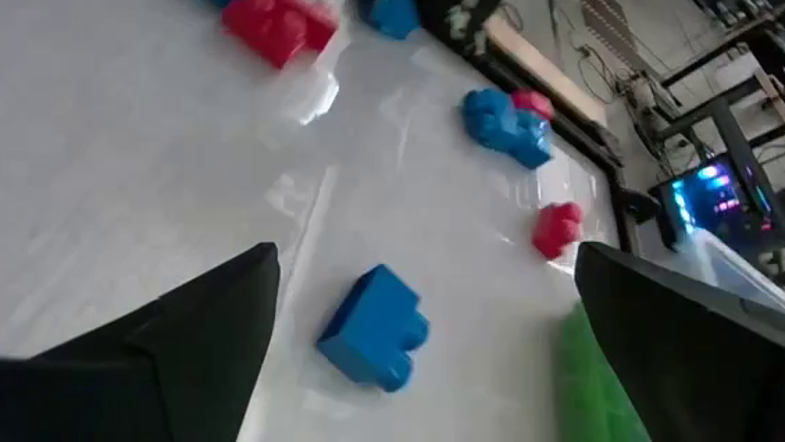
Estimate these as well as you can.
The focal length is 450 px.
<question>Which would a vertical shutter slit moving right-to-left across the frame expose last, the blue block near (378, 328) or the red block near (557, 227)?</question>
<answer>the blue block</answer>
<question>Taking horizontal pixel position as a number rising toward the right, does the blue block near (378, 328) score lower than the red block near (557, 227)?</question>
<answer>yes</answer>
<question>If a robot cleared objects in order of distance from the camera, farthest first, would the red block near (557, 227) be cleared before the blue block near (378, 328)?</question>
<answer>yes</answer>
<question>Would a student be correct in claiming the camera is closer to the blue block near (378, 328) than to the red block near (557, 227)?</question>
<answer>yes</answer>
